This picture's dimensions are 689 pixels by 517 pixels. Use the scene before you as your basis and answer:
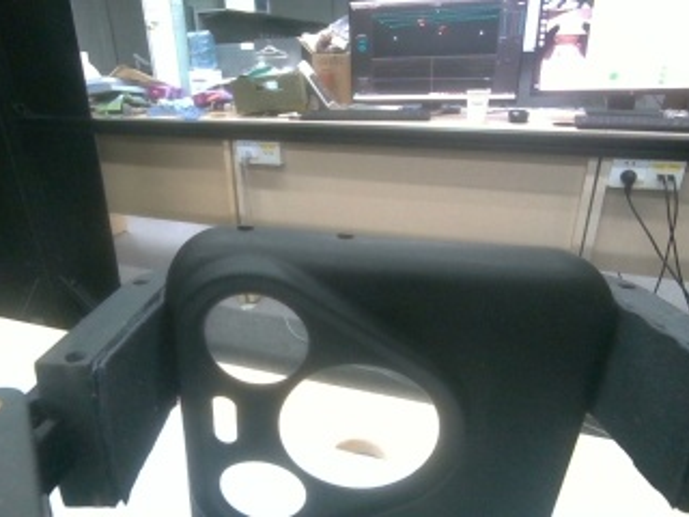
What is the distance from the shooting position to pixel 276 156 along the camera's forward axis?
5.342 ft

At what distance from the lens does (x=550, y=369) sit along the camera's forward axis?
8.2 centimetres

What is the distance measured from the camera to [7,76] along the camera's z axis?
4.083 ft

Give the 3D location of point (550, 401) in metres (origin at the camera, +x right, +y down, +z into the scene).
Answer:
(0.036, 0.025, 0.084)

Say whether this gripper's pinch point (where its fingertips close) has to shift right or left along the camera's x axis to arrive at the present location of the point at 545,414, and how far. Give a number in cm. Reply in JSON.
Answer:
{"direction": "right", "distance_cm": 3.0}

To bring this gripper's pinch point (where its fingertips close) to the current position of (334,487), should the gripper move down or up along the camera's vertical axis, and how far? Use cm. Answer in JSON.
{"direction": "down", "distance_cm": 3.7}

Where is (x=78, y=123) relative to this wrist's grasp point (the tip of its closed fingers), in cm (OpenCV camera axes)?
(-73.5, -37.6, 114.4)

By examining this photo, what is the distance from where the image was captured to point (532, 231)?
1.507 metres

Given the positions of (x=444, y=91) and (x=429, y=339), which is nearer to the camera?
(x=429, y=339)

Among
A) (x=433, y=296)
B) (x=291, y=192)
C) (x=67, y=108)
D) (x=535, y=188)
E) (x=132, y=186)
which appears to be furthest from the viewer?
(x=132, y=186)

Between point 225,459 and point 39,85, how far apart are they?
150.8 centimetres

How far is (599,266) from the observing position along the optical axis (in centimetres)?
145.3

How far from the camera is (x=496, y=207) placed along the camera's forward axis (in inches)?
59.23

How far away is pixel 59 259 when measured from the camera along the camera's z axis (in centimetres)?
147.2

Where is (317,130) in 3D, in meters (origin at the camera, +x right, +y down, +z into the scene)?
(-0.065, -0.309, 1.129)

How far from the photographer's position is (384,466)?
35.3cm

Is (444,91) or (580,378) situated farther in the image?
(444,91)

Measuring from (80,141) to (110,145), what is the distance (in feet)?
1.870

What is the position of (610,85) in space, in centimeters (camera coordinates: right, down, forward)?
(88.2, -57.6, 157.0)

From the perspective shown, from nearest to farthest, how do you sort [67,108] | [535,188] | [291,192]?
[67,108], [535,188], [291,192]

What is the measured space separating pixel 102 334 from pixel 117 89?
210.1 centimetres

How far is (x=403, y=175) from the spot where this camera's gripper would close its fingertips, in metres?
1.471

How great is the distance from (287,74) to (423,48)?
0.493 m

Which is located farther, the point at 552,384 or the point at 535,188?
the point at 535,188

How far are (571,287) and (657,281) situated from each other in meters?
1.580

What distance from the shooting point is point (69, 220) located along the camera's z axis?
1.407m

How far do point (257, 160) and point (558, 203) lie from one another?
1.000 meters
